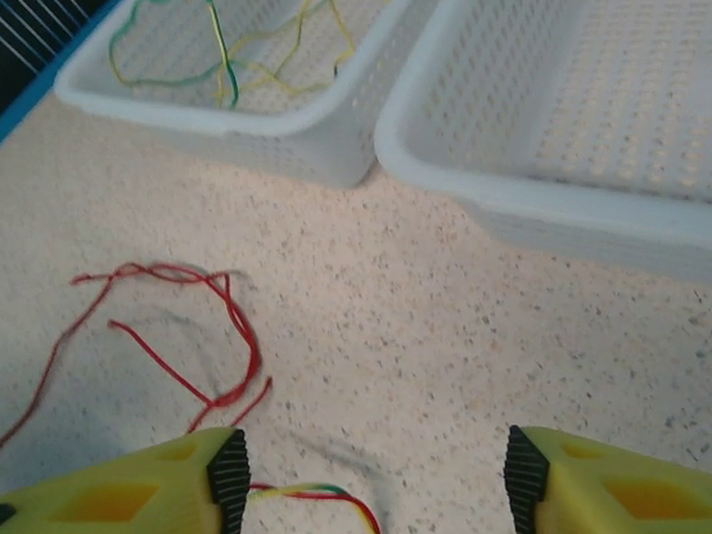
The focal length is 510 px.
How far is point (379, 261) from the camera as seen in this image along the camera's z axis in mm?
323

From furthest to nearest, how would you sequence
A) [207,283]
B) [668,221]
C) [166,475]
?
[207,283], [668,221], [166,475]

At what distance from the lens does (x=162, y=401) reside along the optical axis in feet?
1.07

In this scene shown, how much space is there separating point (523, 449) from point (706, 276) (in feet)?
0.66

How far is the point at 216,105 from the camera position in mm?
465

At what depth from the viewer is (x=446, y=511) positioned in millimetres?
236

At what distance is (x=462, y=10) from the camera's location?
26.1 centimetres

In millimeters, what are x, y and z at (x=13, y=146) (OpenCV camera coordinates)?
(-392, -138, 580)

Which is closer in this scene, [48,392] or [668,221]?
[668,221]

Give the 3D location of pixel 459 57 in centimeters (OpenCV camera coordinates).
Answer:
(5.5, -11.1, 26.2)

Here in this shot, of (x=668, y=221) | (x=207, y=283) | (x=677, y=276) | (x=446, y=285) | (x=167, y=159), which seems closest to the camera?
(x=668, y=221)

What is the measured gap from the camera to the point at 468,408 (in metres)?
0.26

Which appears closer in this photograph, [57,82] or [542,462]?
[542,462]

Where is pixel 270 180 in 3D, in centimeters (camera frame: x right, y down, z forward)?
(-6.7, -6.8, 39.9)

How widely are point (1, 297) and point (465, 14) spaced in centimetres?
43.9

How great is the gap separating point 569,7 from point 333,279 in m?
0.26

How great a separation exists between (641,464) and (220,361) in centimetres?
28.7

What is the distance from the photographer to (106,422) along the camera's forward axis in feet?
1.09

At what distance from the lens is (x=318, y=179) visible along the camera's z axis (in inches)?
13.73

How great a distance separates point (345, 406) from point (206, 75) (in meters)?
0.34

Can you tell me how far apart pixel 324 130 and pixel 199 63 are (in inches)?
9.57

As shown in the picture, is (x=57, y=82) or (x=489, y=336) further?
(x=57, y=82)

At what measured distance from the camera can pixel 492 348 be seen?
0.27m
